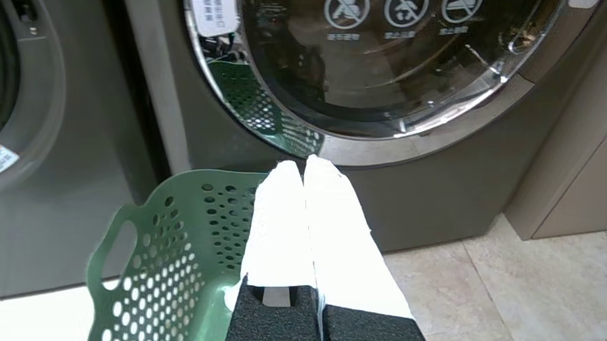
Q1. Tell me the distance between the camera and the spot at (264, 157). No need to be exact.
A1. roughly 65 cm

Q2. Pick the farther one: the basket at (160, 293) or the spot at (477, 245).
A2. the spot at (477, 245)

Q3. Can you see whether the spot at (189, 324) or the spot at (378, 29) is farther from the camera?
A3. the spot at (189, 324)

Q4. Range to the spot at (503, 83)? No need to be exact.
A4. roughly 61 cm

Q5. From the camera's point of view, is the spot at (169, 6) or the spot at (330, 141) farther away?
A5. the spot at (330, 141)

Q6. distance the spot at (378, 29) and the spot at (264, 157)
No need to be exact.
A6. roughly 24 cm

